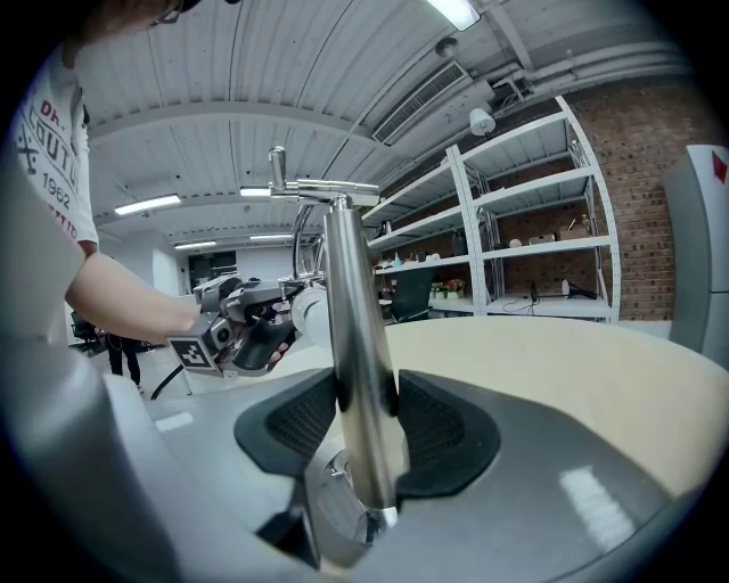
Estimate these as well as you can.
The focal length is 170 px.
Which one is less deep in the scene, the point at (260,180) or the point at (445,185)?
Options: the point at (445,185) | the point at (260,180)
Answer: the point at (445,185)
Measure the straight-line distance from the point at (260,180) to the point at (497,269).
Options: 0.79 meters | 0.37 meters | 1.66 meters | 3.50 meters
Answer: 3.50 meters
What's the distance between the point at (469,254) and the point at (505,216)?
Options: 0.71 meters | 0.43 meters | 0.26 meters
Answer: 0.71 meters
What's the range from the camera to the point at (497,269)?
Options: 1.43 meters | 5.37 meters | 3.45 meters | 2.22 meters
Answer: 1.43 meters
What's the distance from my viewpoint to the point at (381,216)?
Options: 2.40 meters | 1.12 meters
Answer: 2.40 meters
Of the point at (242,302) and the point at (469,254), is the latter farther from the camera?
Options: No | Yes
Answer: Yes
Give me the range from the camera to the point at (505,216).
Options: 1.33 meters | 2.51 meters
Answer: 1.33 meters
